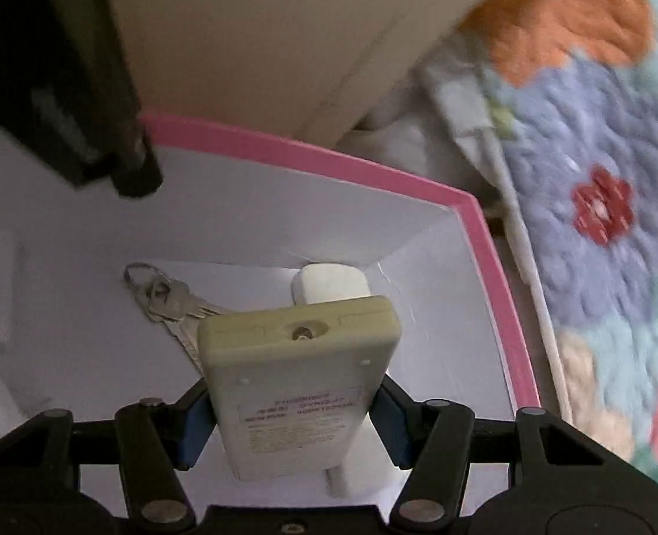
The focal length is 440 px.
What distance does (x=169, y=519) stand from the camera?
0.169 feet

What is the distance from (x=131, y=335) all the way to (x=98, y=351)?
19 mm

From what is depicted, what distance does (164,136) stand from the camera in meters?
0.14

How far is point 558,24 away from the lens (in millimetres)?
205

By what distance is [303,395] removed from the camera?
114 mm

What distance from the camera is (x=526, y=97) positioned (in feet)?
0.75

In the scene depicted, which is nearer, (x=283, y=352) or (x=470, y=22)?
(x=283, y=352)

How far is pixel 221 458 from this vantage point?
20.3cm

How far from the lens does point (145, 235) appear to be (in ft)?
0.66

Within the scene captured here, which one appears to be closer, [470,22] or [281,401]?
[281,401]

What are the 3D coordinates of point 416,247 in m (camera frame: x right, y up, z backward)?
(0.054, 0.012, -0.264)

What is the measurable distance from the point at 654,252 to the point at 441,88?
175 mm

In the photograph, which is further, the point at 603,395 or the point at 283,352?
the point at 603,395

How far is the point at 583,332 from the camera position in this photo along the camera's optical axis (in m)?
0.24

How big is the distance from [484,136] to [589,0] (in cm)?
11.8

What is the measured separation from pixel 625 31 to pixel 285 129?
223 mm

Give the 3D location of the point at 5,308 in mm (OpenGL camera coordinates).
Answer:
(-141, -17, -153)
